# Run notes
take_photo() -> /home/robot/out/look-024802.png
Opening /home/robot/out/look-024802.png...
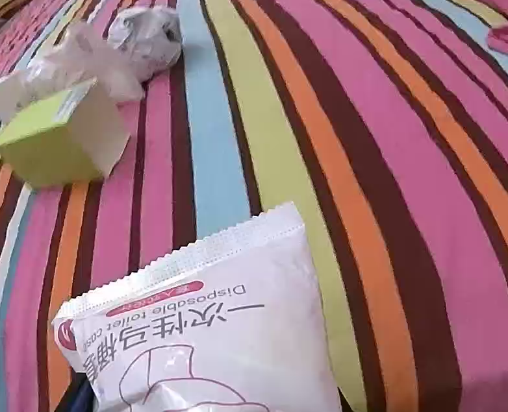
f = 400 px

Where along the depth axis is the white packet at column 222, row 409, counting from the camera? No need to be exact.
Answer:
~8 cm
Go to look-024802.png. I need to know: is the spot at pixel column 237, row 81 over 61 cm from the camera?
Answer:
no
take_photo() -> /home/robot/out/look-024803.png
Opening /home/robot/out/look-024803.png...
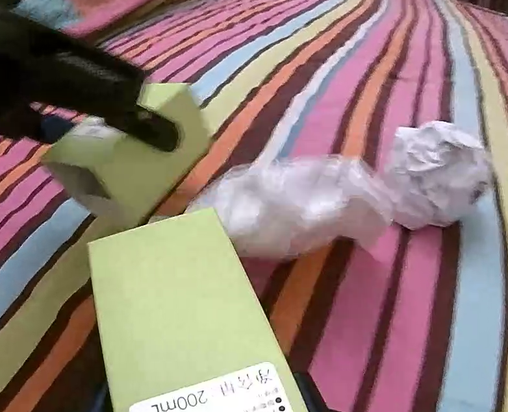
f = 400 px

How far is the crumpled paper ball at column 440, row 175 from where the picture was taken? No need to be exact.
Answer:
~21 cm
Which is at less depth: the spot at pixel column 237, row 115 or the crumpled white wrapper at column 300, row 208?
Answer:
the crumpled white wrapper at column 300, row 208
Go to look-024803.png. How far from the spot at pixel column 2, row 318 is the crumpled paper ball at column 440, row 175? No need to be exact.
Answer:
~27 cm
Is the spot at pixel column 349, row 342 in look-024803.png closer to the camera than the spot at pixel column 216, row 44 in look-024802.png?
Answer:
yes
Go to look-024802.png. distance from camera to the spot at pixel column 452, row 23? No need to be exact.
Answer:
~32 cm
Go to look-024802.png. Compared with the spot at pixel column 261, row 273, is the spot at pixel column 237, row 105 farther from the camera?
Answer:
yes
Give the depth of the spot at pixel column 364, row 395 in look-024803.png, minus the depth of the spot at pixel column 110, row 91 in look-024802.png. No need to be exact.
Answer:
-16 cm
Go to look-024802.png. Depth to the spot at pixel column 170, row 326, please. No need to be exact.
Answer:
~10 cm
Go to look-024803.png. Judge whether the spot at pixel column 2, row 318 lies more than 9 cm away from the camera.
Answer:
yes
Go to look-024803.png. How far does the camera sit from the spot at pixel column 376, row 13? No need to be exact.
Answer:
~74 cm
